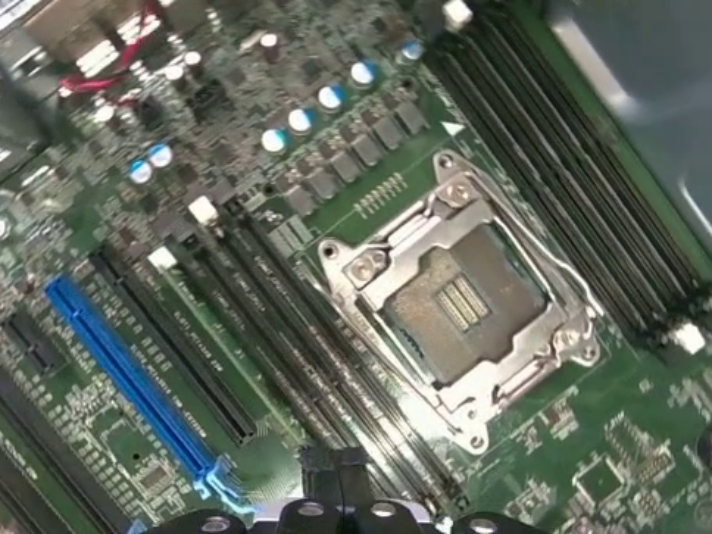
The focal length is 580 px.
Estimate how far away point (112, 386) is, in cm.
22.0
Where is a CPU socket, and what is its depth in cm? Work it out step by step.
Position in the image: (456, 293)
Opposite edges: (387, 365), (535, 231)
Size in pixels = sqrt((535 - 387)^2 + (365 - 231)^2) = 200 px
Physical size: about 7.6 cm
Depth = focal length * physical size / size in pixels = 580 * 7.6 / 200 = 22.0 cm
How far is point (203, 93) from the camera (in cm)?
20.7
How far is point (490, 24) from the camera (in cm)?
21.7
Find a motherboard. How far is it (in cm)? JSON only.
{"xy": [359, 219], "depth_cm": 22.1}
